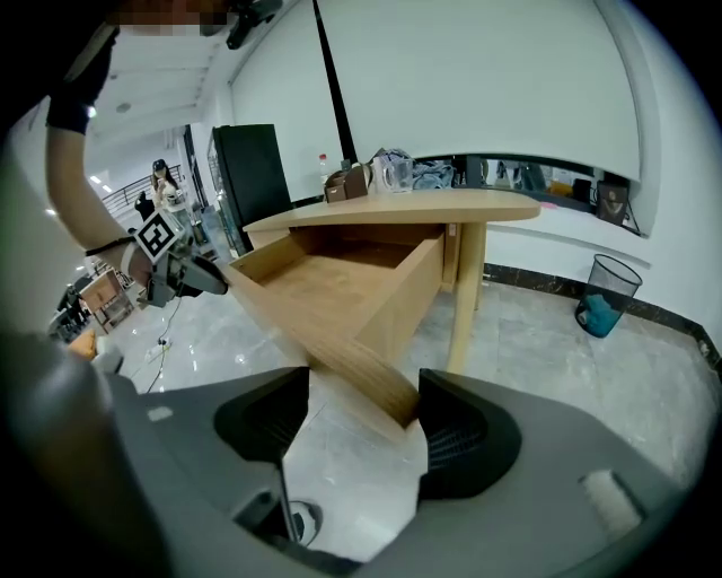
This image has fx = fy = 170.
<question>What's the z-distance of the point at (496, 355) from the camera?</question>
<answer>17 in</answer>
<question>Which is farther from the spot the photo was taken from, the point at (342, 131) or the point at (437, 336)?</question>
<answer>the point at (342, 131)</answer>
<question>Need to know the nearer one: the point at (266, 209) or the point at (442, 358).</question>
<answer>the point at (442, 358)</answer>
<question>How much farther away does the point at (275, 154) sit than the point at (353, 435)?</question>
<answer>20 in</answer>
